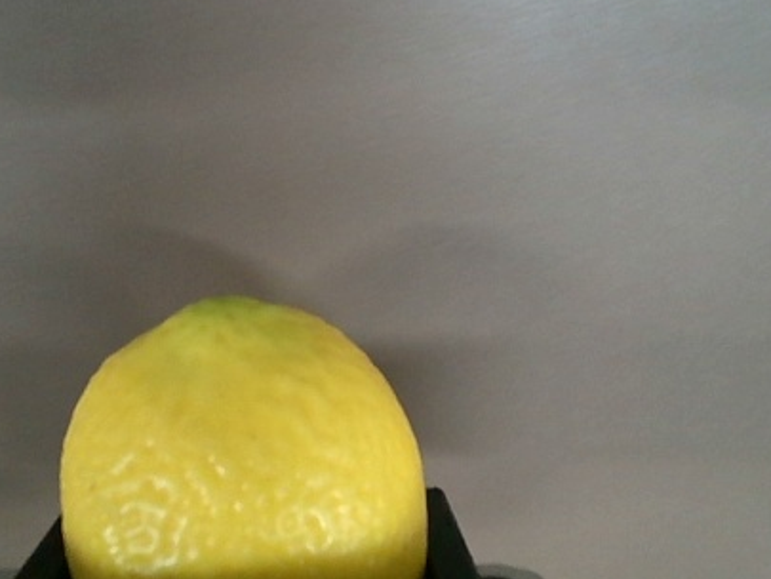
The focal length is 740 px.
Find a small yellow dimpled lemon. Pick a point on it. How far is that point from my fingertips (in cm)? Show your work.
Where the fingertips would meet: pixel (260, 515), depth ≈ 16.4 cm
Small yellow dimpled lemon: pixel (242, 467), depth ≈ 11.1 cm
Forward = object depth - fingertip depth = 11.1 - 16.4 = -5.3 cm
Right of the fingertips ≈ 0.1 cm
Down from the fingertips ≈ -2.6 cm
Distance = √(forward² + right² + down²) = √((-5.3)² + 0.1² + (-2.6)²) = 5.9 cm
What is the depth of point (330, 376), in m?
0.124
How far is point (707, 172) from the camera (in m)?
0.160
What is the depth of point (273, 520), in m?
0.109
